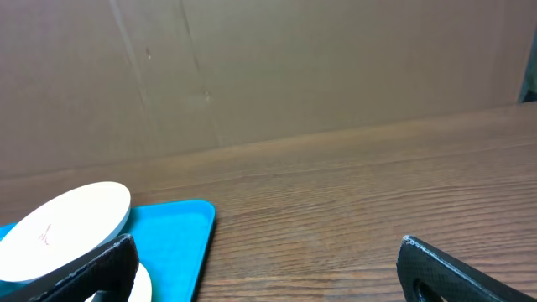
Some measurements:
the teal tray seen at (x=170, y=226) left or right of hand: left
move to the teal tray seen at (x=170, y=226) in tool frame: 14.5 cm to the left, then 20.4 cm down, then 25.1 cm forward
